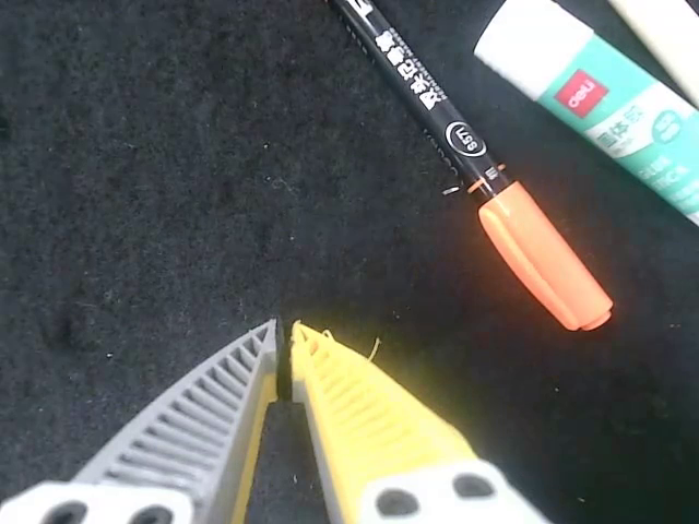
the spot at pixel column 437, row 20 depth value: 0.139 m.
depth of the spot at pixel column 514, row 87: 0.136 m.
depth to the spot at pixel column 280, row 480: 0.134 m.
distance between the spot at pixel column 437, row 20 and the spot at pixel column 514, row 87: 0.029 m.
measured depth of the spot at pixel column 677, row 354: 0.128 m.
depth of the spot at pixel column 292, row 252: 0.137 m.
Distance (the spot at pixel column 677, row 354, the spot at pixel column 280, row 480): 0.109 m.
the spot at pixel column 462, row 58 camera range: 0.138 m.
